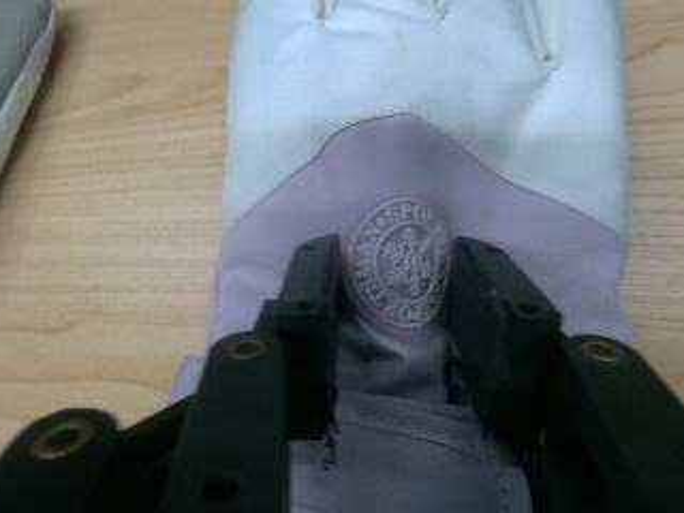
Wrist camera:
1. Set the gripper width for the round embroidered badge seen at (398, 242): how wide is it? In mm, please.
It's about 20 millimeters across.
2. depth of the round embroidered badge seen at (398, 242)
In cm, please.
It's roughly 9.0 centimeters from the lens.
